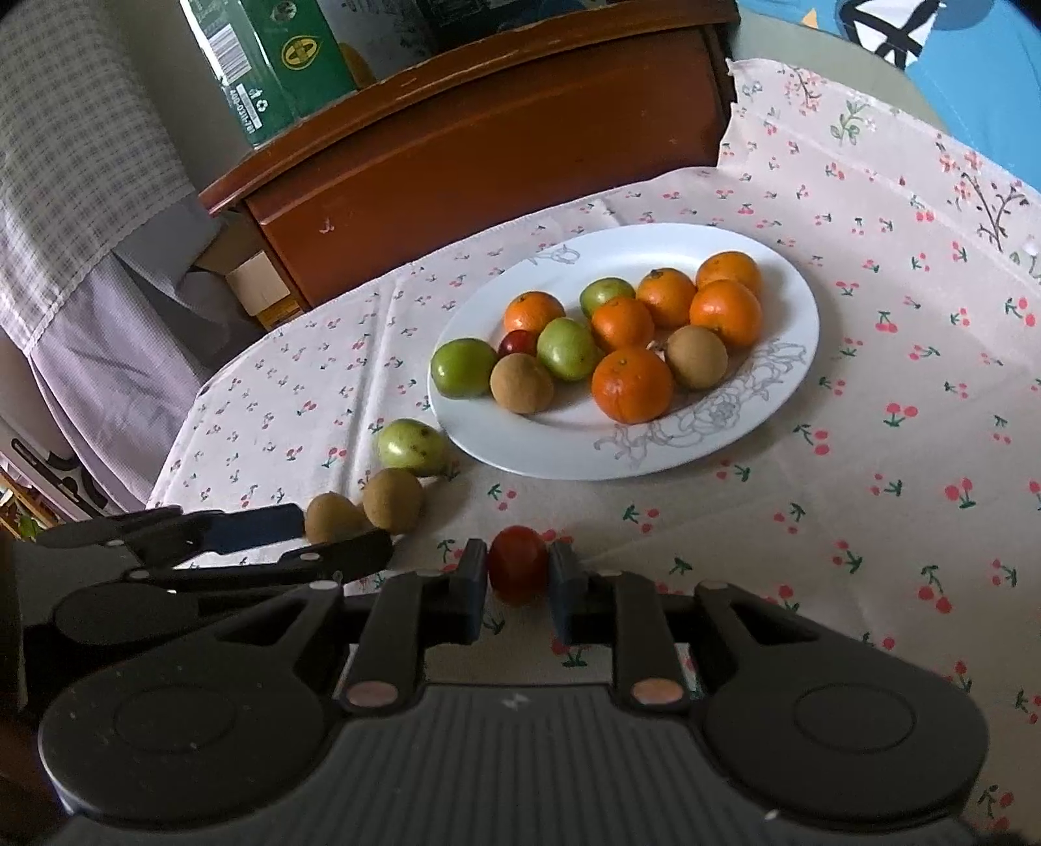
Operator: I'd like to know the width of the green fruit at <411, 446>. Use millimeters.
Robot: About 23 millimeters
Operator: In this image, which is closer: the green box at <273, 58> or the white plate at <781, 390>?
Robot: The white plate
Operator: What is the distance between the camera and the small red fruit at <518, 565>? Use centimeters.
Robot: About 13.3 centimeters
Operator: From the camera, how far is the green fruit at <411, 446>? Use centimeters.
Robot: About 21.4 centimeters
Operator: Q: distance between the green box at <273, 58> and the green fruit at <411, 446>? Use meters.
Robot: About 0.343 meters
